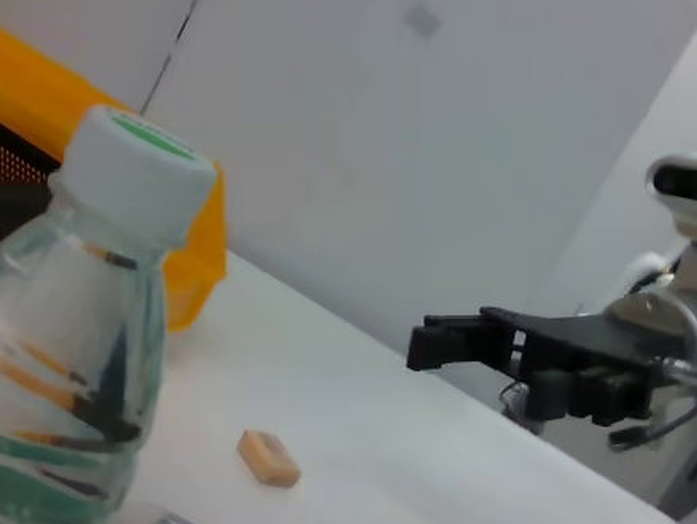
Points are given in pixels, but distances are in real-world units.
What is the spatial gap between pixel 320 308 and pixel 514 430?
191mm

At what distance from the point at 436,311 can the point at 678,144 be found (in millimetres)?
1553

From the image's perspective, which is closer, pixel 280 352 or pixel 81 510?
pixel 81 510

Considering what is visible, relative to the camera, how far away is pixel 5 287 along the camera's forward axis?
20.0cm

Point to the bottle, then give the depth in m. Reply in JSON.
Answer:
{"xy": [8, 440], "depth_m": 0.188}

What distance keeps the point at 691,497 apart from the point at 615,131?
1593 millimetres

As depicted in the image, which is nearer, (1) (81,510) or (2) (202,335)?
(1) (81,510)

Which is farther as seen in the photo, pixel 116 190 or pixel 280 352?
pixel 280 352

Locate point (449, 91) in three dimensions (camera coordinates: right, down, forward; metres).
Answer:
(0.089, -0.150, 0.862)

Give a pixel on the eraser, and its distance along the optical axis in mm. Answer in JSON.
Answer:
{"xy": [269, 459], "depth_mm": 494}

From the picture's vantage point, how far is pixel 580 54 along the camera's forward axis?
0.84 meters

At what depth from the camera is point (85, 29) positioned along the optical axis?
753mm

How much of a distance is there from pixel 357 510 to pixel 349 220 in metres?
0.41

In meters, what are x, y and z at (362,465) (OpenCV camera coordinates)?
(0.008, 0.121, 0.578)

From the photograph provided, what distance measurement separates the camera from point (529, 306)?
0.88 metres

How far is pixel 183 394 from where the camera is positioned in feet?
1.78

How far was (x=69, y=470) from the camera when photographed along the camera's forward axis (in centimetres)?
19.5

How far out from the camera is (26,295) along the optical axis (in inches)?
7.82

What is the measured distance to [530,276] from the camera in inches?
34.59
